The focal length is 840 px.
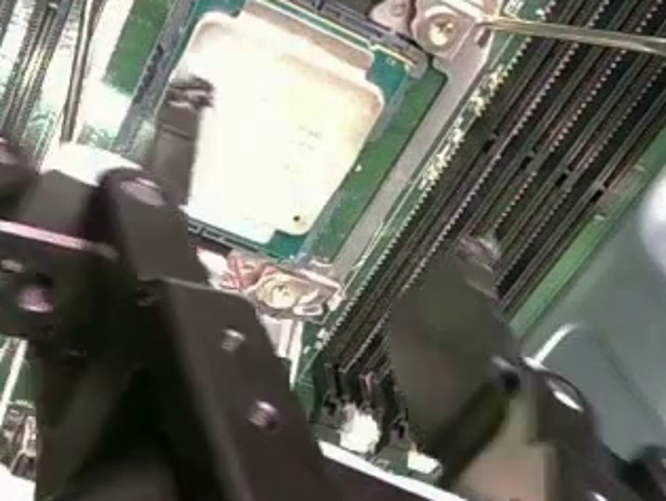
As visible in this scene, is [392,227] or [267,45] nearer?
[267,45]

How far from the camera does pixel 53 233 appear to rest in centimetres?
9.7

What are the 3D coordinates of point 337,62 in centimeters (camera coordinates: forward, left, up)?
(16.7, -0.1, 3.7)

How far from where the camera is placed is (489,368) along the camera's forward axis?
0.123 m

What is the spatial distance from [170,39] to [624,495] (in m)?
0.115

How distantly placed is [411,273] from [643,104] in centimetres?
6.4

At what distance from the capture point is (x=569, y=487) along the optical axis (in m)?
0.096

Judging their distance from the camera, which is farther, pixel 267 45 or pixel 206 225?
pixel 206 225

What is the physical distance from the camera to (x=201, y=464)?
0.072 m

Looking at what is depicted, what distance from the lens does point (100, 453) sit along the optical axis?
92 mm

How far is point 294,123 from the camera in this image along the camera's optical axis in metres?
0.172

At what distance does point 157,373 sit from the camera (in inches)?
3.28

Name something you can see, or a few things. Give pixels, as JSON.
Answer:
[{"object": "thin straight silver locking lever", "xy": [637, 45]}]

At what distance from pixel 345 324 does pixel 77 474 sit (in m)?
0.121

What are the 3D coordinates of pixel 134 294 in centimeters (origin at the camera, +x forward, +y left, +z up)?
(9.2, 2.2, -0.5)

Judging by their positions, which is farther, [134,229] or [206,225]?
[206,225]

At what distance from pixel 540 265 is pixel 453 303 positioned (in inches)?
2.99

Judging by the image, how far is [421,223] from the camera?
0.196 metres
